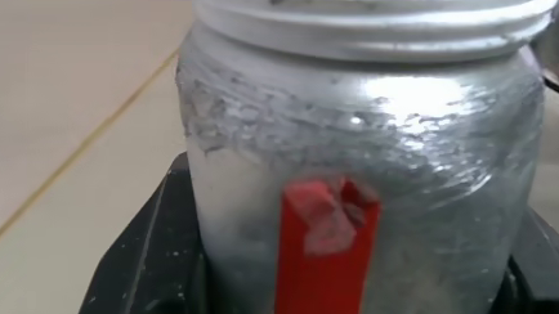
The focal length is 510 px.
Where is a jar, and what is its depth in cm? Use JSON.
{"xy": [353, 48], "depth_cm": 5.2}
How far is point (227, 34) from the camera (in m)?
0.057
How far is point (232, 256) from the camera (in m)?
0.061
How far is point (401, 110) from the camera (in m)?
0.054
